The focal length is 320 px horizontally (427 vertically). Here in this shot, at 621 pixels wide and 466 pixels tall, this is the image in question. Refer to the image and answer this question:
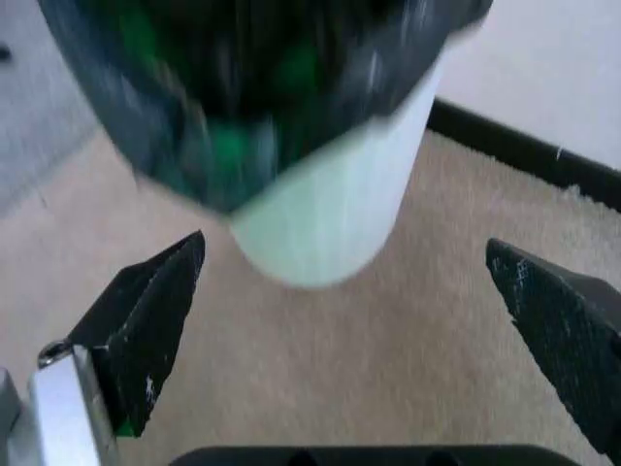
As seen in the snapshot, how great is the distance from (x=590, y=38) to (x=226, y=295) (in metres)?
0.559

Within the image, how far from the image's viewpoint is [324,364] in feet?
1.287

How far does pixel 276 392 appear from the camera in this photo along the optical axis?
372 millimetres

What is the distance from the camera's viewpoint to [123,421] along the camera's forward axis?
72 millimetres

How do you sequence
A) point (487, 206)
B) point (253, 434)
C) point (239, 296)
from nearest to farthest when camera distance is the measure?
point (253, 434), point (239, 296), point (487, 206)

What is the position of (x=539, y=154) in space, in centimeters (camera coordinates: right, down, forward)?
(40.0, -10.3, 53.1)

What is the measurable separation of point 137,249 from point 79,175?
17.4cm

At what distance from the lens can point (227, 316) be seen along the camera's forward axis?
1.377 feet

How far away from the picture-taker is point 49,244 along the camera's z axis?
45.9 cm

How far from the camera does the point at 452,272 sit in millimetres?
465

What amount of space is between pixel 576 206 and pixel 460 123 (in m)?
0.214

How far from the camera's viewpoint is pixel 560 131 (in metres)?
0.499

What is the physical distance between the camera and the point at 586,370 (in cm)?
7.6

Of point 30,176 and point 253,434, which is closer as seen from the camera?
point 253,434

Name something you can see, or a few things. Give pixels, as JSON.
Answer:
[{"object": "garbage bag", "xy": [252, 79]}, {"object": "trash bin", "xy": [339, 208]}]

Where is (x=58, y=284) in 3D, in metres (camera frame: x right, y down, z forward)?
(-0.340, 0.051, 0.431)

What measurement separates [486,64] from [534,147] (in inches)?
5.44

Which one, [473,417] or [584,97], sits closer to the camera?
[473,417]
